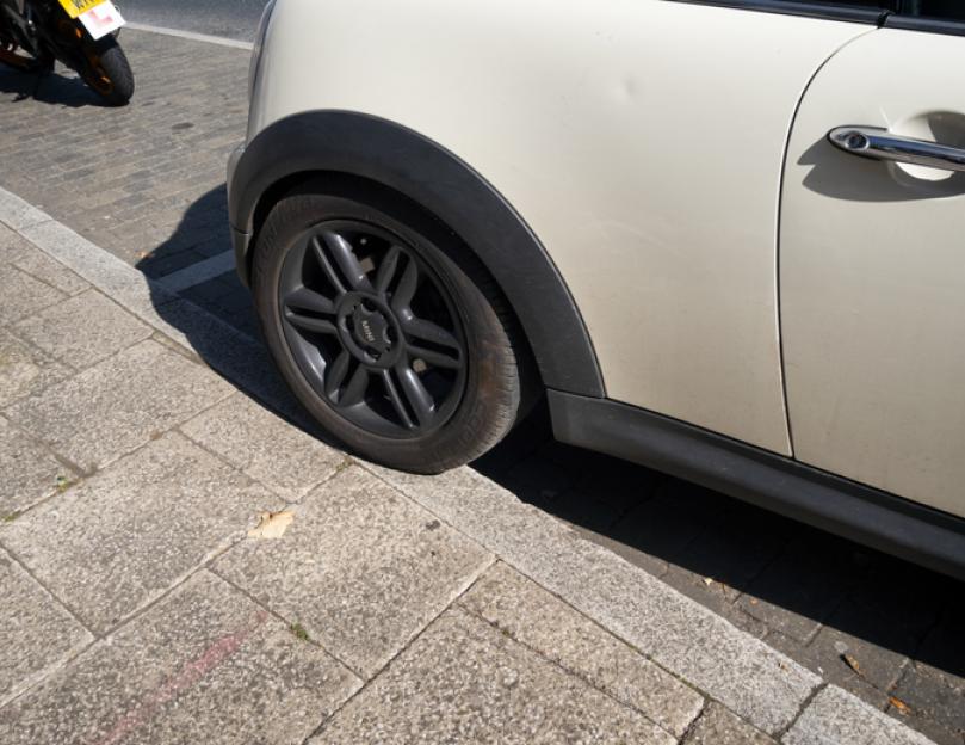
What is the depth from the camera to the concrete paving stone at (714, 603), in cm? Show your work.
Opposite edges: (665, 565), (766, 630)
True size across the view: about 32.3 cm
Size in the image = sqrt((766 - 665)^2 + (630 - 565)^2) = 120 px
Focal length: about 1060 px
Distance = focal length * true size / size in the image = 1060 * 32.3 / 120 = 285.3 cm
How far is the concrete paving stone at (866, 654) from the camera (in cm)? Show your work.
Opposite edges: (812, 643), (902, 675)
True size across the view: about 24.0 cm
Size in the image = sqrt((902 - 812)^2 + (675 - 643)^2) = 96 px
Distance = focal length * true size / size in the image = 1060 * 24.0 / 96 = 265.0 cm
